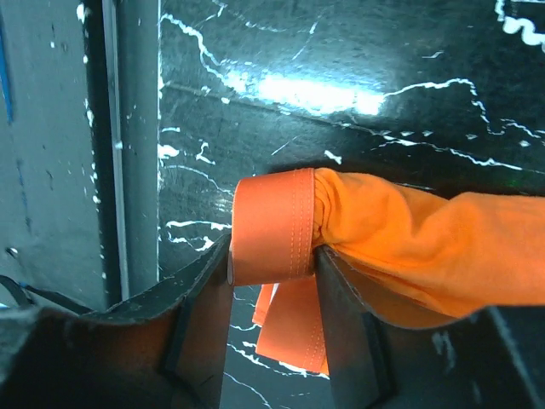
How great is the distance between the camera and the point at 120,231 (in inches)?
8.92

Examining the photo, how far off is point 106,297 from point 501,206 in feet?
0.787

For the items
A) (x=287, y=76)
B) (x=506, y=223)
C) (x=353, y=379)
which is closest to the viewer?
(x=353, y=379)

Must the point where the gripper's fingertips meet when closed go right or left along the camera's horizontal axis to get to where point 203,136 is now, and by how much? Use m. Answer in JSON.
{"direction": "left", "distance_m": 0.033}

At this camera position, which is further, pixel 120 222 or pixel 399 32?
pixel 120 222

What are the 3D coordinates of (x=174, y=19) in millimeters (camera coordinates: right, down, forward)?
(-45, -83, 145)

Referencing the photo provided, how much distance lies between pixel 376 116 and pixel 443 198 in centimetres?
4.1

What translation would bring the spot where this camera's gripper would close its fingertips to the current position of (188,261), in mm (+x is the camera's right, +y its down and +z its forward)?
(-49, 11, 45)

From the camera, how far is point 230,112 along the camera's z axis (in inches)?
5.97

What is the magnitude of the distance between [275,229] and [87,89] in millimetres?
130

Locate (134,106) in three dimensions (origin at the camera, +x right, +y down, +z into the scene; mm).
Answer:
(-79, -57, 186)

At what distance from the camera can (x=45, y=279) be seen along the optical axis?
0.805 ft

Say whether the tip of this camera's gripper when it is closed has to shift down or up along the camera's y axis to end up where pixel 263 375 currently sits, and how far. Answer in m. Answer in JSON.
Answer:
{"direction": "down", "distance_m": 0.085}

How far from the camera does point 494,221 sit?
11.1 centimetres

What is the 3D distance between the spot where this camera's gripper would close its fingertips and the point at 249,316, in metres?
0.063

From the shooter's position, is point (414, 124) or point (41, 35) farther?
point (41, 35)

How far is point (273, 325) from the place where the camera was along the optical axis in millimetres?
143

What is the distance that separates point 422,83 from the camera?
121 millimetres

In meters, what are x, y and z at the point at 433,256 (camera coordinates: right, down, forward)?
(0.055, 0.017, 0.116)

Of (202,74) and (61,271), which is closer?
(202,74)

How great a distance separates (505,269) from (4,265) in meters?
0.319

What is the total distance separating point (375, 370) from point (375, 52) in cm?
10.8

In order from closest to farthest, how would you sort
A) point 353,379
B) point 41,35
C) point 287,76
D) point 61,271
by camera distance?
1. point 353,379
2. point 287,76
3. point 41,35
4. point 61,271

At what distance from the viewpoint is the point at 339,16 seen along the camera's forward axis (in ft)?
0.404

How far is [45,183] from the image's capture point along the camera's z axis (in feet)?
0.688

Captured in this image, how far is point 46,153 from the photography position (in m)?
0.200

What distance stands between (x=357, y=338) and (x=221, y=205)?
0.358 feet
